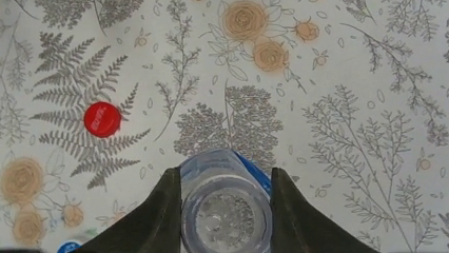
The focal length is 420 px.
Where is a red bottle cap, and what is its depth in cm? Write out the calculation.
Position in the image: (101, 116)
Opposite edges: (90, 106), (115, 132)
Size in the image = √((115 − 90)² + (132 − 106)²) = 36 px
Physical size ≈ 3.1 cm
Depth = focal length × physical size ÷ size in the image = 420 × 3.1 ÷ 36 = 36.2 cm
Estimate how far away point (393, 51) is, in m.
0.346
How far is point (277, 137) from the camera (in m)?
0.339
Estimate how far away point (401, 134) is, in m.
0.329
